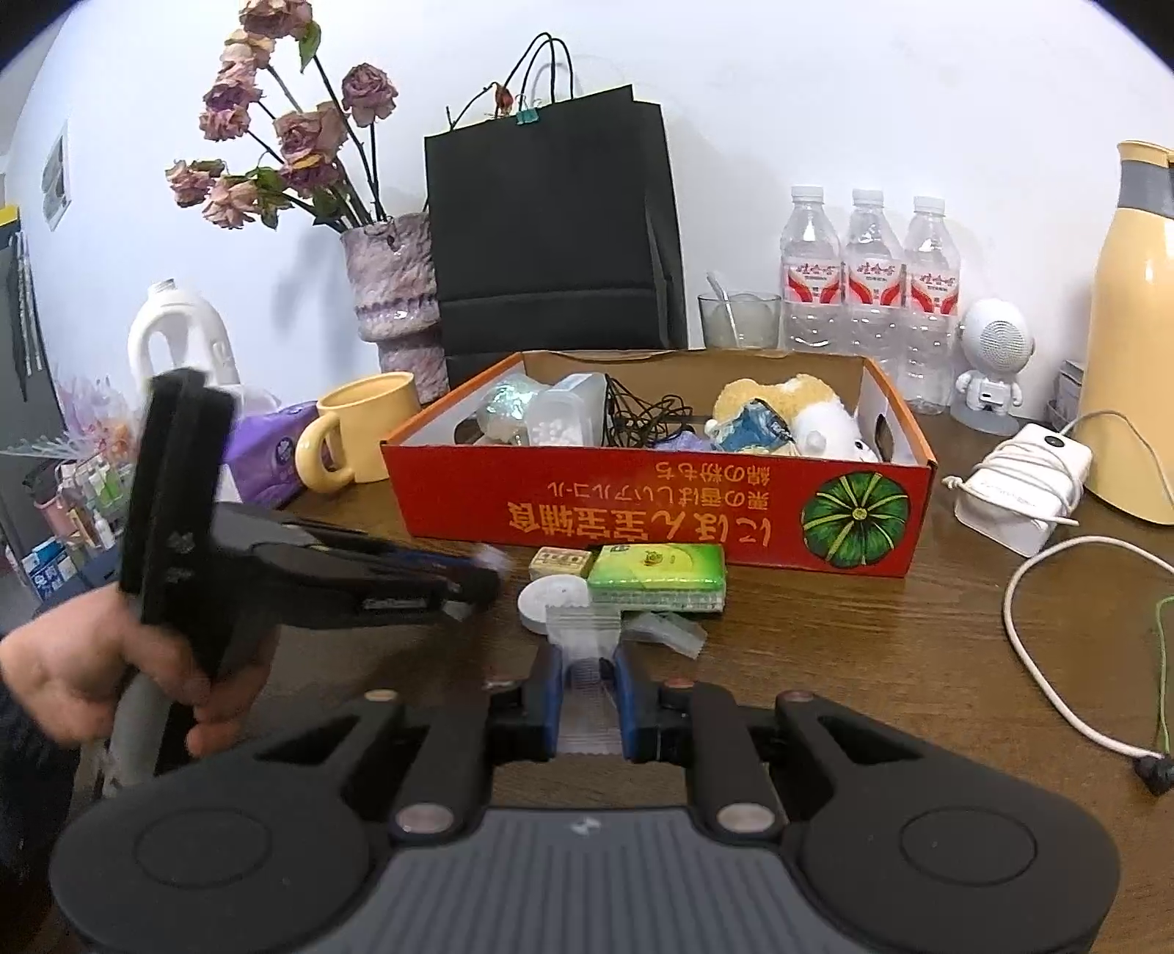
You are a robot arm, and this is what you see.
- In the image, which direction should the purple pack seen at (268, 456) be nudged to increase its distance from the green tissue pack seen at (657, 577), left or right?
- Left.
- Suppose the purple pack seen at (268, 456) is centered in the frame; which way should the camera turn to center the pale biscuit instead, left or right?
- Right.
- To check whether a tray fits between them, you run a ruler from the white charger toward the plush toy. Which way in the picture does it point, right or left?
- Left.
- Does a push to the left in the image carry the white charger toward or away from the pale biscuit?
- Toward.
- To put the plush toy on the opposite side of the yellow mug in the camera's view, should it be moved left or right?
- Left.
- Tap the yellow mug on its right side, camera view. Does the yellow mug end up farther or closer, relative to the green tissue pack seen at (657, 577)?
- Farther.
